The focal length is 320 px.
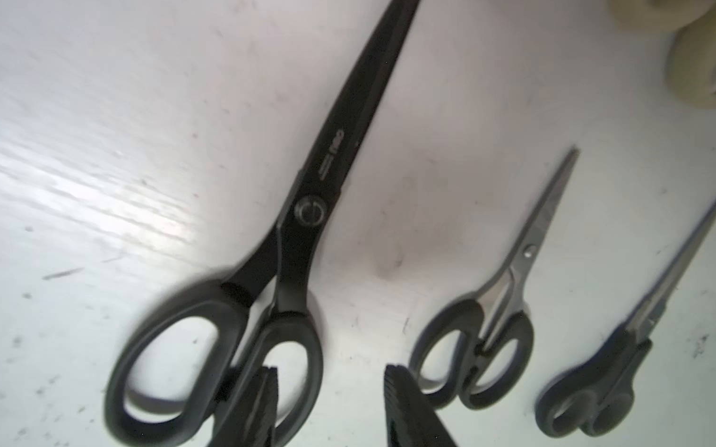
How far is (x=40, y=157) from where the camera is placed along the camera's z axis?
70 millimetres

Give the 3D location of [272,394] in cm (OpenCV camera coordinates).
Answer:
(-2.6, 4.8, 9.7)

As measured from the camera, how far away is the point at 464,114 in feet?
0.333

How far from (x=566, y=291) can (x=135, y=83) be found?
179mm

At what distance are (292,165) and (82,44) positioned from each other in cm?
5.6

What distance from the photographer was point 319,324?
119mm

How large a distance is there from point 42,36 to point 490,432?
23.8cm

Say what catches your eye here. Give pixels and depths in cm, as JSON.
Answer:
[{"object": "large black scissors", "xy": [331, 156], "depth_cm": 9.1}]

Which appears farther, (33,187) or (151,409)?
(151,409)

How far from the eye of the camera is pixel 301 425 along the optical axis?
0.131 metres

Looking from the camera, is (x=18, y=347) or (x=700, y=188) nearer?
(x=18, y=347)

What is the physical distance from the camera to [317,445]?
149 millimetres

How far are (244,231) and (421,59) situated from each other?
7.0cm

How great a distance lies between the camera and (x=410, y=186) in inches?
4.19

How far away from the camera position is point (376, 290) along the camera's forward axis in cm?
12.1

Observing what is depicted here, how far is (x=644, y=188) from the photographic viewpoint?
14.1cm

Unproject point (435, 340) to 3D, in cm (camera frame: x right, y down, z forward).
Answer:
(3.0, 4.3, 13.5)

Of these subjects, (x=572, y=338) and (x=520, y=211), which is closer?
(x=520, y=211)
